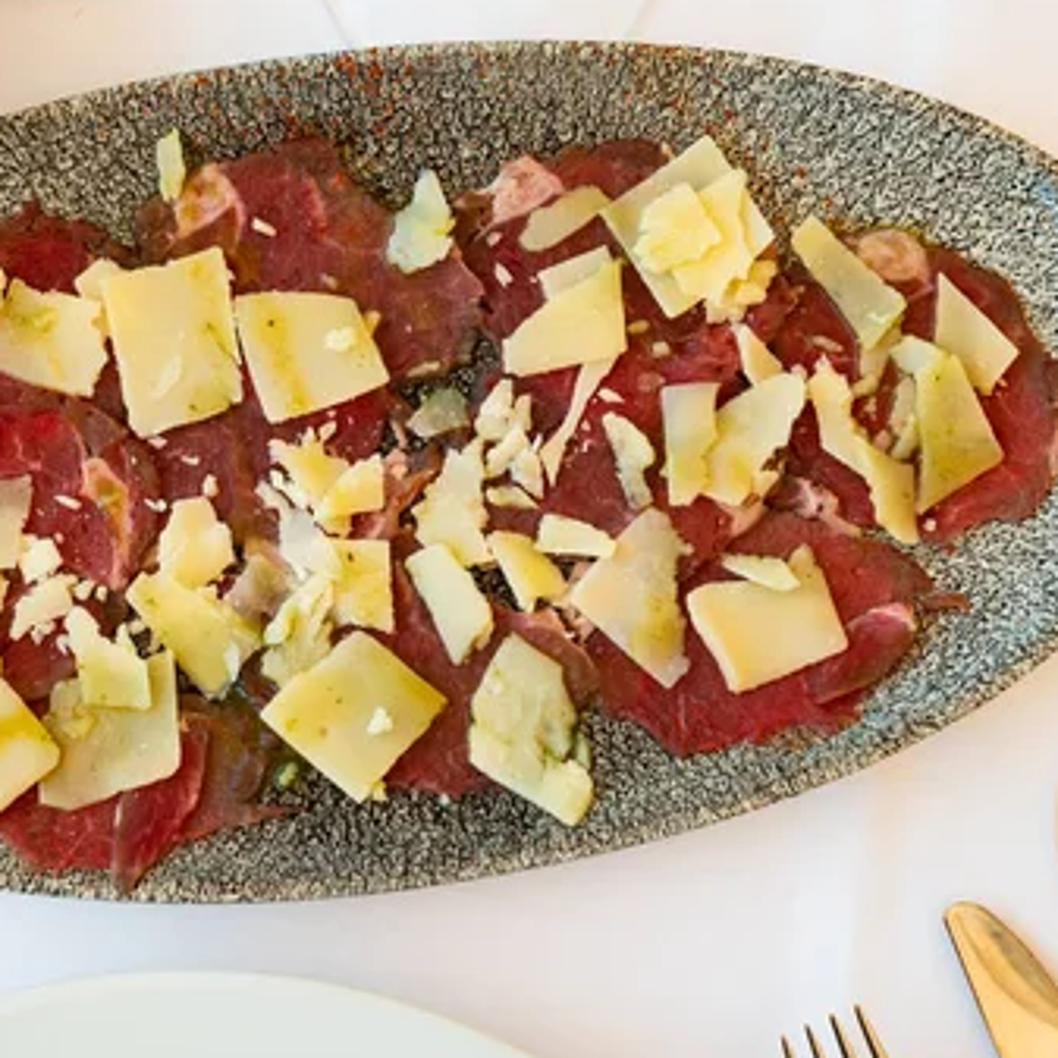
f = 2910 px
distance from camera to the thin sliced cured meat at <318, 249>?
641 mm.

